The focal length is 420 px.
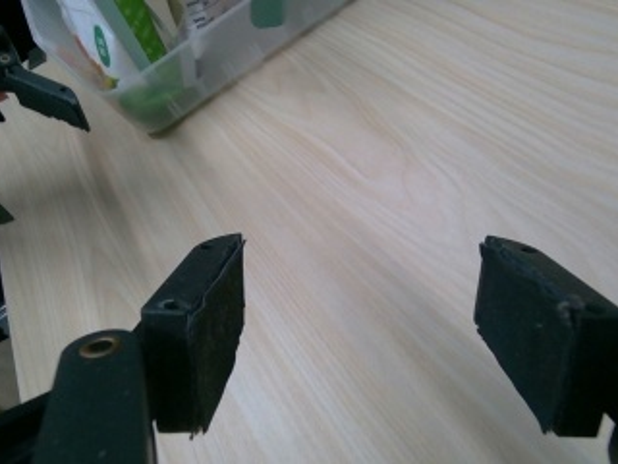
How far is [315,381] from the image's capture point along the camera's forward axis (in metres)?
0.187

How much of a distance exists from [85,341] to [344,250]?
15.9 cm

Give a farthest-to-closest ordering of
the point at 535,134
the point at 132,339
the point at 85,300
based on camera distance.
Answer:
the point at 85,300
the point at 535,134
the point at 132,339

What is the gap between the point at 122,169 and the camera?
323mm

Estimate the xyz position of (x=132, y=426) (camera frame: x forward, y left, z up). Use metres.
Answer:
(0.052, 0.022, -0.024)

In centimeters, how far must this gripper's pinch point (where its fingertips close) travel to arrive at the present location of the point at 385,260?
9.8

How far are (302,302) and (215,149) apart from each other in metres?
0.142

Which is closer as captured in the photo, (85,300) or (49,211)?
(85,300)

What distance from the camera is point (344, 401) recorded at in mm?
178

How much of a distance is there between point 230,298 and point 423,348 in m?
0.117

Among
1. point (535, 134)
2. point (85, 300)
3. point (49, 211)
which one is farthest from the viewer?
point (49, 211)

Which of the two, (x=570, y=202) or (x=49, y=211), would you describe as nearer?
(x=570, y=202)

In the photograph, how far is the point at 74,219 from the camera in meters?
0.311

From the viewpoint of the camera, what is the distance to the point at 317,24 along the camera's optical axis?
336 mm

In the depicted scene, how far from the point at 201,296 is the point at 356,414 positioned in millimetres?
125

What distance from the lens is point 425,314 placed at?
0.186 m

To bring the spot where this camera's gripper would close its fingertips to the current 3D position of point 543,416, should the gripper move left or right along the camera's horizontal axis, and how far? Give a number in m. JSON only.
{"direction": "right", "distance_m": 0.031}

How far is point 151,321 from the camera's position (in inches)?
2.69

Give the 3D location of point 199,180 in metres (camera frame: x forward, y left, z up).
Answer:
(0.286, 0.073, 0.035)

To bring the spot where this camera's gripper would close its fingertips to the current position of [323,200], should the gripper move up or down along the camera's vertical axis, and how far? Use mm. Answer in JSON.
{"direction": "up", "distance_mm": 25}

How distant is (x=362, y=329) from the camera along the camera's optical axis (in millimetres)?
192

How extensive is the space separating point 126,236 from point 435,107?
0.214m

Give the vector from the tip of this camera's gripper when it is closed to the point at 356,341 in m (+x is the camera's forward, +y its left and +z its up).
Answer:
(0.078, -0.010, -0.043)

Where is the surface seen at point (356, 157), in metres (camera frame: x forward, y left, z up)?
(0.249, -0.028, 0.044)

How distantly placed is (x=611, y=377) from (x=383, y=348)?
0.121m

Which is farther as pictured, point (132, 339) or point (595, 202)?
point (595, 202)

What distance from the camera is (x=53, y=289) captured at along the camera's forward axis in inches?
10.95
